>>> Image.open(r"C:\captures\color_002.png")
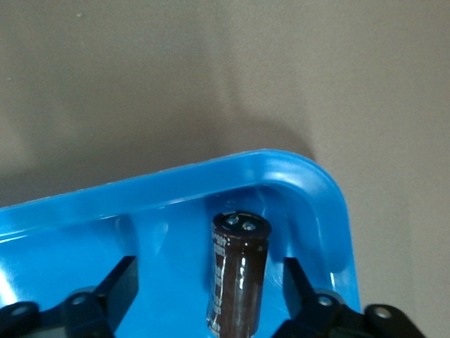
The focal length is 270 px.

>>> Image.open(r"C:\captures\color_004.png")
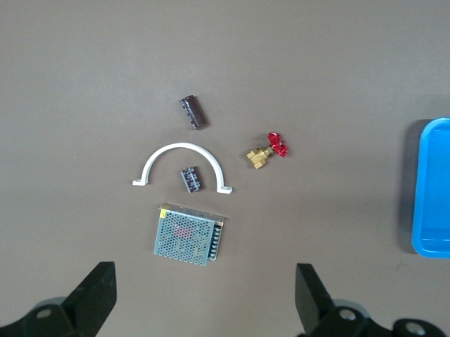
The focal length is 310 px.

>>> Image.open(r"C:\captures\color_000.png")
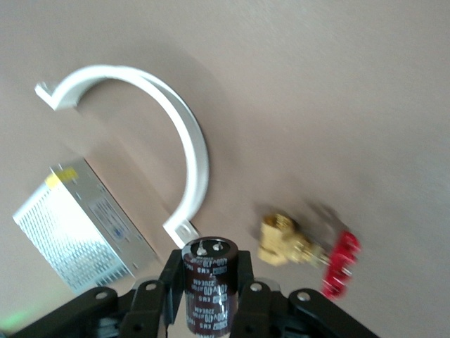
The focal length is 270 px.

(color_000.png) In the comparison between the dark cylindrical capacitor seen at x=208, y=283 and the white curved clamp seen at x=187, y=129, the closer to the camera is the dark cylindrical capacitor.
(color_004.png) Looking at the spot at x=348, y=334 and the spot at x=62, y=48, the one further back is the spot at x=62, y=48.
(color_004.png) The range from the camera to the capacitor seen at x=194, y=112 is 58.6 centimetres.
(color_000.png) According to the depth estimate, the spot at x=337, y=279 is 18.5 centimetres from the camera.
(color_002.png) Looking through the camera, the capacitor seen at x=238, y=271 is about 13.0 centimetres away.
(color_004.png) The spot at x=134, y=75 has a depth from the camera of 60.4 centimetres.
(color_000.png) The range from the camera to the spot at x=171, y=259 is 14.7 centimetres.
